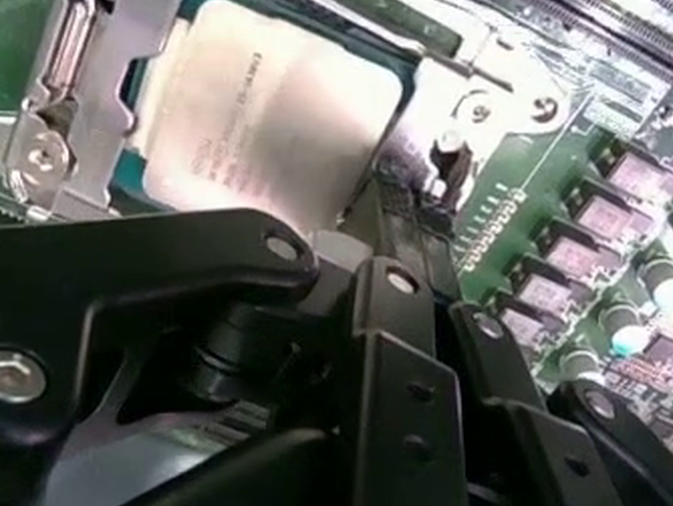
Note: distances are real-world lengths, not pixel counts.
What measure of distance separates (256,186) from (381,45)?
0.117 ft

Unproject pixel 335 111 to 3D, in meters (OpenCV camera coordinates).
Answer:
(0.000, -0.026, 0.147)

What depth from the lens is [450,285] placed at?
131 mm

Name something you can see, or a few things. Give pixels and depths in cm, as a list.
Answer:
- cpu (266, 125): 14.8 cm

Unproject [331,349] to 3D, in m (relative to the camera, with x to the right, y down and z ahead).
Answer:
(-0.001, 0.013, 0.110)

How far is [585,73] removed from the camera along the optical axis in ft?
0.489

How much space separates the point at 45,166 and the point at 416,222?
2.87 inches

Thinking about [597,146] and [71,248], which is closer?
[71,248]

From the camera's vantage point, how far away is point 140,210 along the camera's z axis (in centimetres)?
16.3

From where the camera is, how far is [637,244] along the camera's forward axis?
0.169 metres

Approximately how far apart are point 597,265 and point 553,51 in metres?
0.049

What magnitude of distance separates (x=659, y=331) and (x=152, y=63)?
0.409ft

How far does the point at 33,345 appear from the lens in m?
0.075

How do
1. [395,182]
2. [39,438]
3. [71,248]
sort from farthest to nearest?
[395,182] > [71,248] > [39,438]

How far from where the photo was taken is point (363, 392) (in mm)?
87

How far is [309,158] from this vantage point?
0.152m

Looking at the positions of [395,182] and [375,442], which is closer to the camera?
[375,442]

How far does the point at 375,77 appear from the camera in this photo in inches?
5.62
